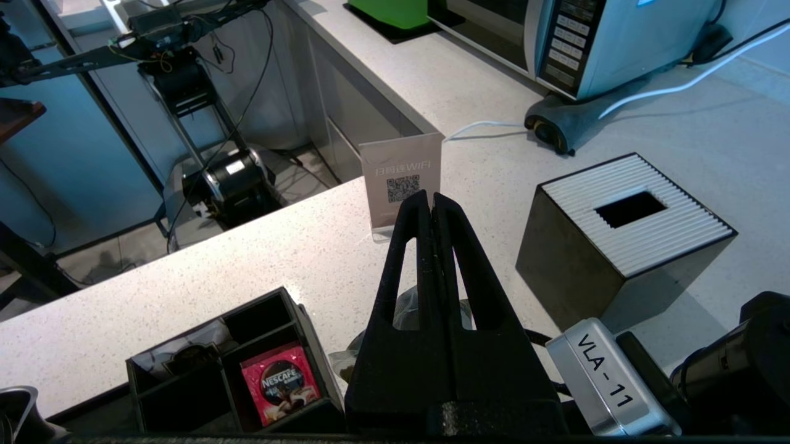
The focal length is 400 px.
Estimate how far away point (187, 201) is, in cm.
154.6
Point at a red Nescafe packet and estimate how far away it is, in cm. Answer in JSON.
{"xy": [278, 375], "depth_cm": 40.4}
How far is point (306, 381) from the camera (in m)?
0.402
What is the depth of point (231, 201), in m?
1.391
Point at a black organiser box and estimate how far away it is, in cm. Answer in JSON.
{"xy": [199, 402], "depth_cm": 40.1}
